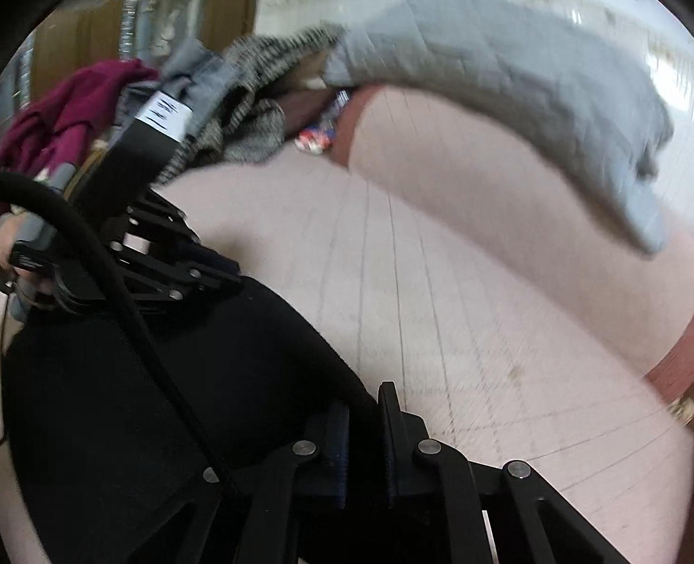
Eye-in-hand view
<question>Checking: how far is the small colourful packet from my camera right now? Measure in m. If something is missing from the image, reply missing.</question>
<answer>About 0.537 metres.</answer>
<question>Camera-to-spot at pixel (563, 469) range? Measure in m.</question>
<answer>About 0.139 metres.</answer>
